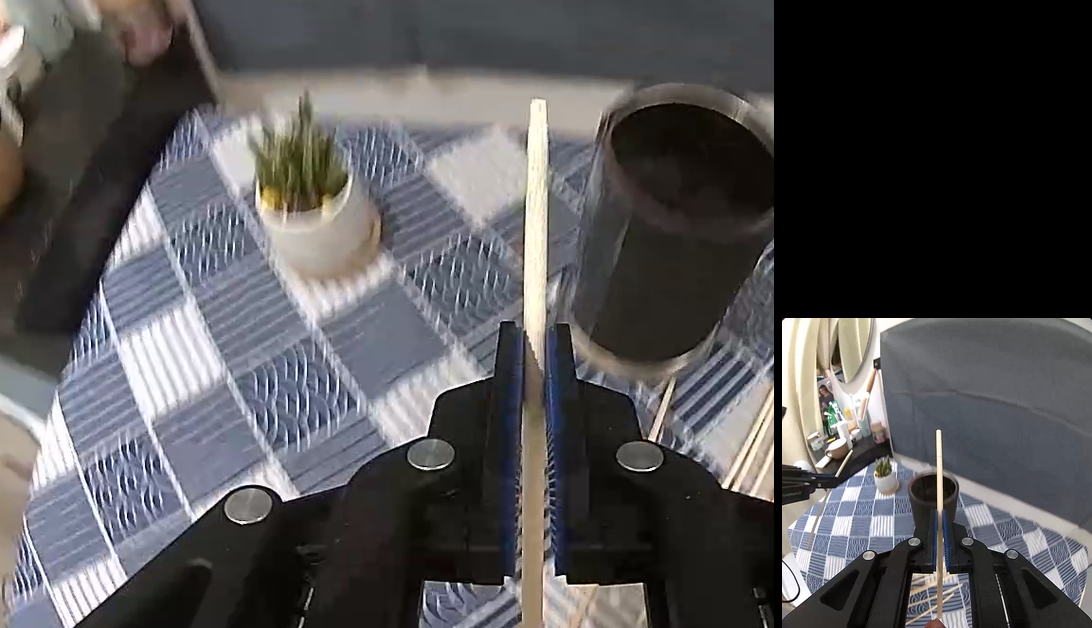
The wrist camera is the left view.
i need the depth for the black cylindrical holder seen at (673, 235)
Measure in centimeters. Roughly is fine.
23 centimeters

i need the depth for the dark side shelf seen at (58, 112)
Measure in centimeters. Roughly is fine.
49 centimeters

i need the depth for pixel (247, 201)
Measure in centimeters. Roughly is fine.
48 centimeters

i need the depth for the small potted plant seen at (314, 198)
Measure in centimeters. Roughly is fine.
38 centimeters

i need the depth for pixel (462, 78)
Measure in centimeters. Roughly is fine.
52 centimeters

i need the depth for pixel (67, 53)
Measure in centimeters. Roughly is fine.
54 centimeters

